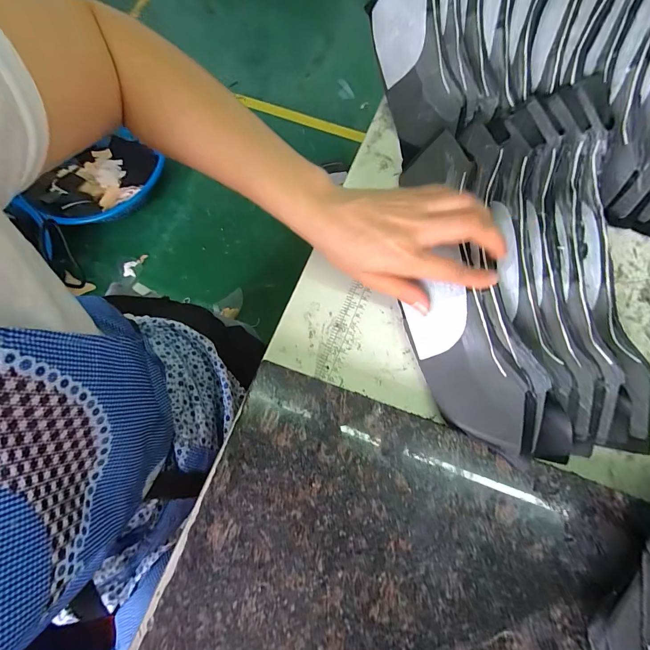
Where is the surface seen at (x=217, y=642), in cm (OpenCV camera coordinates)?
(-7.9, 23.4, 24.5)

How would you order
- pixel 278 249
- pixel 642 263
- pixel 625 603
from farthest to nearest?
pixel 278 249 > pixel 642 263 > pixel 625 603

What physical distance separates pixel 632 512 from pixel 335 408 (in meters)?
0.25

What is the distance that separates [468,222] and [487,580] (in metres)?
0.27

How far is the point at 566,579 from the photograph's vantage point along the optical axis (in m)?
0.26

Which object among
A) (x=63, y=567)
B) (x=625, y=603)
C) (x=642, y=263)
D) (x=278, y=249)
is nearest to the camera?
(x=63, y=567)

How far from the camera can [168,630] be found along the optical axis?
0.25m

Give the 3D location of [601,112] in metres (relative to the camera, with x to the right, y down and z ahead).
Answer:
(0.270, -0.207, 0.326)

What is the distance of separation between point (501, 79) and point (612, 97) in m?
0.10

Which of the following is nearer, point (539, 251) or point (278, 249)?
point (539, 251)

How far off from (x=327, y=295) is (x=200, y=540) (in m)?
0.24

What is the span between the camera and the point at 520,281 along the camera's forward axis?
0.29 m

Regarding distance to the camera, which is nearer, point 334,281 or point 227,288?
point 334,281

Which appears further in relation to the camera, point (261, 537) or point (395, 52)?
point (395, 52)

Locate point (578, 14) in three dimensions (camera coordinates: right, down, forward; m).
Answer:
(0.242, -0.296, 0.318)

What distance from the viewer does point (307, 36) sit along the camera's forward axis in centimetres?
164.0

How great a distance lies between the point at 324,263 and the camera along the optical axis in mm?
356

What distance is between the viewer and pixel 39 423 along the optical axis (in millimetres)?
187

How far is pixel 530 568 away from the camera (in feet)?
0.85

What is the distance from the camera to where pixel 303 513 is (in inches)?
10.60

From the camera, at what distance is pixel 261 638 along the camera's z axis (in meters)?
0.25

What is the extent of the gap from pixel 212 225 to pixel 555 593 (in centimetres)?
128.4

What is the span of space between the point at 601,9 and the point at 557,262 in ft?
0.82
